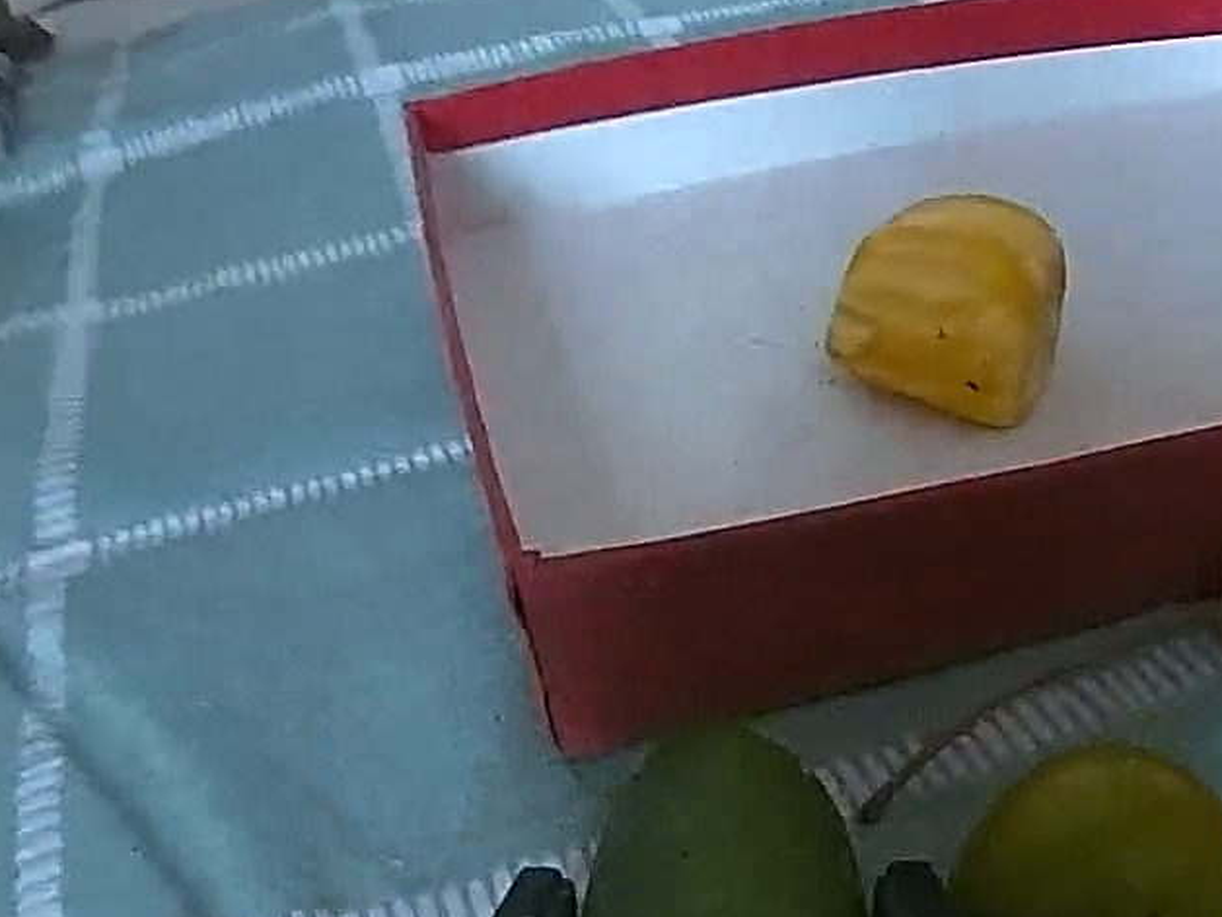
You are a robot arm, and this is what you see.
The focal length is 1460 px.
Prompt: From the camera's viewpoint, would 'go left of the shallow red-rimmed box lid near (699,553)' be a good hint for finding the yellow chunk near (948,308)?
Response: No.

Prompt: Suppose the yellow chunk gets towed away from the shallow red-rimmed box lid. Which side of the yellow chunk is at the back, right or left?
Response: Left.

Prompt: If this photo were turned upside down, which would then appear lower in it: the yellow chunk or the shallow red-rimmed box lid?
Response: The yellow chunk.

